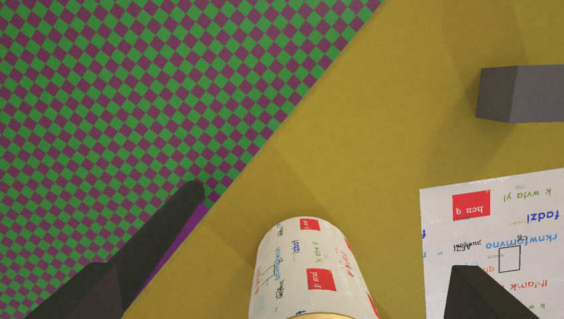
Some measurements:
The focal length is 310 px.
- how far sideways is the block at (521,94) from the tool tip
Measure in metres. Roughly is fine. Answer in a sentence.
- To be in line with the block at (521,94), the fingertips should slide 0.14 metres to the right.
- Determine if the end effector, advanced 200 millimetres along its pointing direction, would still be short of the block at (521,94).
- Nope
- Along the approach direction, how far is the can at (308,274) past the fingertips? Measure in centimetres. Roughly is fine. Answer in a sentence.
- The fingertips would come level with the can at (308,274) after a forward move of 6 centimetres.
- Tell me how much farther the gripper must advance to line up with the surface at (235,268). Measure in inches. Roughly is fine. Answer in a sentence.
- The forward distance from the fingertips along the gripper's pointing direction to the surface at (235,268) is 5 inches.
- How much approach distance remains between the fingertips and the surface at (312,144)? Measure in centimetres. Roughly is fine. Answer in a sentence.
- Ignoring sideways offset, the surface at (312,144) is ahead of the fingertips along the approach axis by 14 centimetres.
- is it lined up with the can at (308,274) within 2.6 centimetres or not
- Nope
